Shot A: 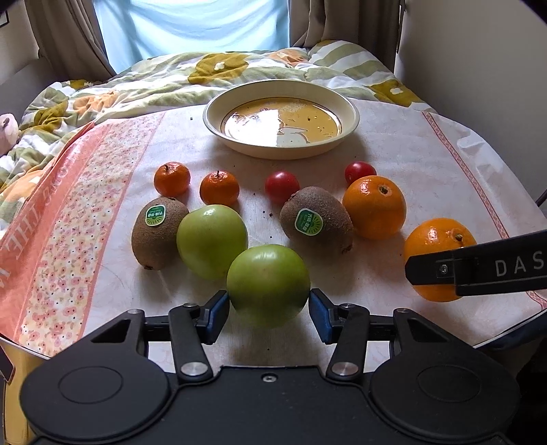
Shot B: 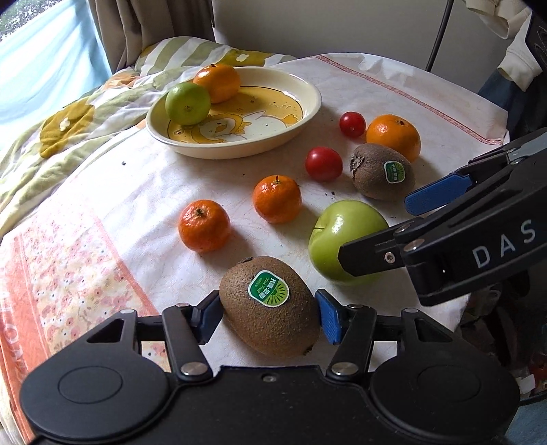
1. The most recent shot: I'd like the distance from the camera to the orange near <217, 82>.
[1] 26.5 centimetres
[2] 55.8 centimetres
1
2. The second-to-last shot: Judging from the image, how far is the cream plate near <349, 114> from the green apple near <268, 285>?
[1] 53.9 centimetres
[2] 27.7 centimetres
2
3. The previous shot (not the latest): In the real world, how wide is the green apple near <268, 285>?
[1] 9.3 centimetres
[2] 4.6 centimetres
2
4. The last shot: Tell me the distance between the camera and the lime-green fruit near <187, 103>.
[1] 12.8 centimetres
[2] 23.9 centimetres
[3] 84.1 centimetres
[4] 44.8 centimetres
2
